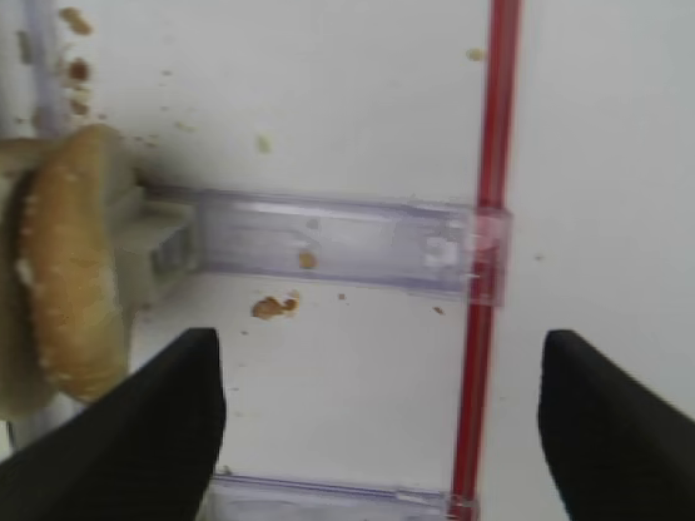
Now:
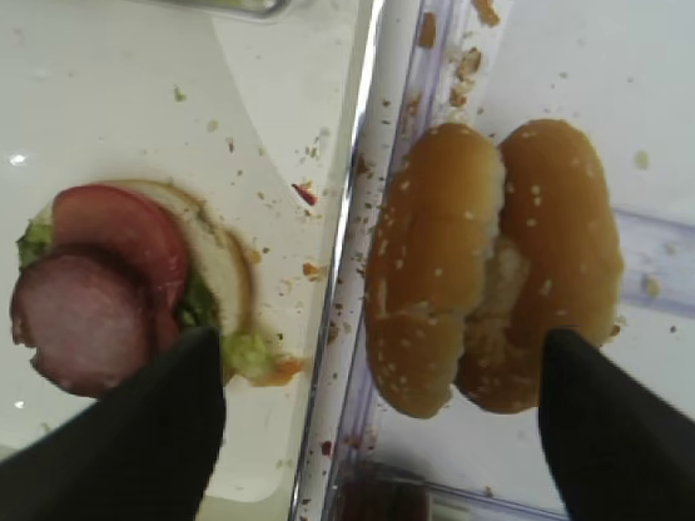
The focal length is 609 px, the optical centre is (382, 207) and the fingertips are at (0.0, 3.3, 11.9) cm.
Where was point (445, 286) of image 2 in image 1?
out of view
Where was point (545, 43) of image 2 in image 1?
[140, 45]
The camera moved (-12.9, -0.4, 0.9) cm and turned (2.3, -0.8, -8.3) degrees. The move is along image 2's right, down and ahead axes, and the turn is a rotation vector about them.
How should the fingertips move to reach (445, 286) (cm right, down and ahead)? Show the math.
Match in image 1: out of view, so can't triangulate
Depth by eye ≈ 14.4 cm
Right of the camera = (x − centre x) × depth / focal length = (445 − 382) × 14.4 / 609 = 1.5 cm
Down from the camera = (y − centre y) × depth / focal length = (286 − 207) × 14.4 / 609 = 1.9 cm
From the fingertips = (right, down, depth) − fingertips = (1.5, 1.9, 14.4) − (0.0, 3.3, 11.9) = (1.5, -1.4, 2.5) cm
Would closing now pinch that exact spot? no
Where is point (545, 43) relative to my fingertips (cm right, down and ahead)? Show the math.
Match in image 1: (140, 45)
Lens distortion: small
Without the rotation = (140, 45) rotated by (-2.3, 0.8, 8.3) degrees = (176, 40)
Disparity in x = 176 − 545 = -369 px
Pixels from centre = 176 − 382 = -206 px
Depth = (focal length × move right − pixels from centre × move ahead) / disparity = (609 × (-12.9) − (-206) × 0.9) / (-369) = (-7856.1 − (-185.4)) / (-369) = -7670.7 / (-369) = 20.8 cm
Right of the camera = (x − centre x) × depth / focal length = (545 − 382) × 20.8 / 609 = 5.6 cm
Down from the camera = (y − centre y) × depth / focal length = (43 − 207) × 20.8 / 609 = -5.6 cm
From the fingertips = (right, down, depth) − fingertips = (5.6, -5.6, 20.8) − (0.0, 3.3, 11.9) = (5.6, -8.9, 8.9) cm
Would closing now pinch that exact spot? no
